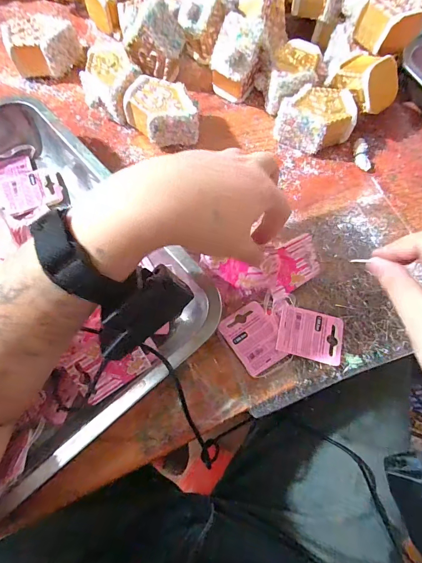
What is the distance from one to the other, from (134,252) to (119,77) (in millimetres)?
289

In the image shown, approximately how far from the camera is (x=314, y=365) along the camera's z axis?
0.306 m

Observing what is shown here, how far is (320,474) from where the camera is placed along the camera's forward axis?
1.227 ft

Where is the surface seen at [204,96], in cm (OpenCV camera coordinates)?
(-0.9, -24.4, 43.6)

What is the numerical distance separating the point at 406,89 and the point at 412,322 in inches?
14.05

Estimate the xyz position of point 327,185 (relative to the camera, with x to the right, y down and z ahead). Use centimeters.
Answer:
(13.5, -11.1, 38.4)

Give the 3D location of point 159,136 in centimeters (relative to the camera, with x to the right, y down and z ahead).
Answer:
(-5.9, -16.6, 38.0)

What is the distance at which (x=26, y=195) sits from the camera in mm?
356

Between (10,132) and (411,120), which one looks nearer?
(10,132)

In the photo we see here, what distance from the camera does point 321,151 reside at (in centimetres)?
40.2

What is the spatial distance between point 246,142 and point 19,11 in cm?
40.6

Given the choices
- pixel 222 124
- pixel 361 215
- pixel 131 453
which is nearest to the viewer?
pixel 131 453

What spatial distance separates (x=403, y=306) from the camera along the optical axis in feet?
0.768

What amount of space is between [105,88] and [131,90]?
0.106 feet

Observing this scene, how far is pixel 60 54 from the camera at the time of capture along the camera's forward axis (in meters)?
0.418

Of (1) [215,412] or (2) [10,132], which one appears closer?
(1) [215,412]

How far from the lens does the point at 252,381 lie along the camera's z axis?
0.989 ft

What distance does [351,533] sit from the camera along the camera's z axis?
13.65 inches

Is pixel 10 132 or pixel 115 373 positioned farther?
pixel 10 132

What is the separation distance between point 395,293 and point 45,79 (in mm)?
487

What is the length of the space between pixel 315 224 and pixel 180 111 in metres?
0.193

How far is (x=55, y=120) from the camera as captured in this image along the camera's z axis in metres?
0.350

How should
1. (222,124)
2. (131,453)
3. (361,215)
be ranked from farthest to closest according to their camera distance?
(222,124), (361,215), (131,453)
